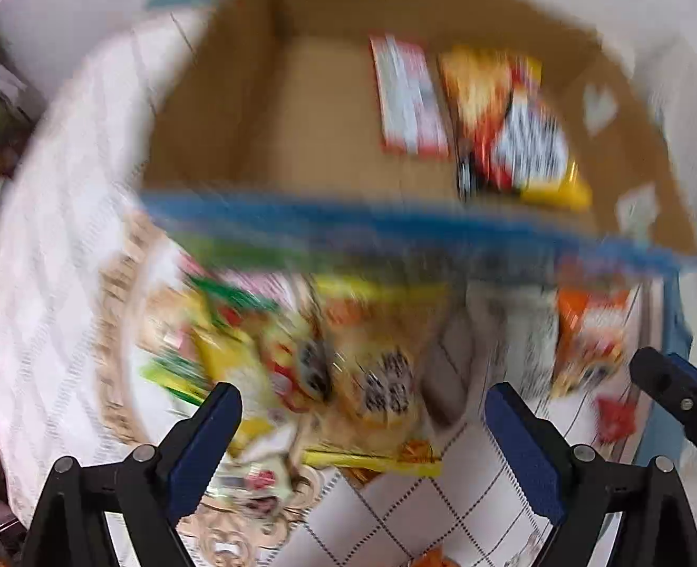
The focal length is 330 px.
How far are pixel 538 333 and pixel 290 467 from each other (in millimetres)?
197

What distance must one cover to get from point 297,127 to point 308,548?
0.311 m

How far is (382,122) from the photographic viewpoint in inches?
8.54

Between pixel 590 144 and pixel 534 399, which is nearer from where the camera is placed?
pixel 534 399

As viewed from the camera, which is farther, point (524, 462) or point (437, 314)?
point (437, 314)

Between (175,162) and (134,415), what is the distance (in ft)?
0.574

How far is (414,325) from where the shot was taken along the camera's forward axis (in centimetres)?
20.0

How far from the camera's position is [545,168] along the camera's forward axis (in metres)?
0.197

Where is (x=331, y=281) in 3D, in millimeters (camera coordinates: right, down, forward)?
(-11, -1, 201)

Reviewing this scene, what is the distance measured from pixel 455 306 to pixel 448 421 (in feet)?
0.250

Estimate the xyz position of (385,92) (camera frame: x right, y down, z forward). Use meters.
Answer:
(0.027, -0.149, 0.221)

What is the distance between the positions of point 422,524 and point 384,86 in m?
0.336

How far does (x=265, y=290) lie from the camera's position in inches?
7.92

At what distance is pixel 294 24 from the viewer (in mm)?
218

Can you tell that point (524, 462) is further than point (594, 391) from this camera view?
No

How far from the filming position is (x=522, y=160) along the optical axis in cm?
19.8

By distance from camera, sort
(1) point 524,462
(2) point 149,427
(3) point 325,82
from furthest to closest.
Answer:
(3) point 325,82 > (2) point 149,427 > (1) point 524,462

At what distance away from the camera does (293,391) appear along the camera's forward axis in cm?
19.4

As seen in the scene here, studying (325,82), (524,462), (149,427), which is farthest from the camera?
(325,82)

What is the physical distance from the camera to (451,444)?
19.0cm

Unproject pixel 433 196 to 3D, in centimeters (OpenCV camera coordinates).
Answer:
(5.8, -5.9, 21.1)

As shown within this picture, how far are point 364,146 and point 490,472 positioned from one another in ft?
0.822

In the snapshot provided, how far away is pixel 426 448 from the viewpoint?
0.190m
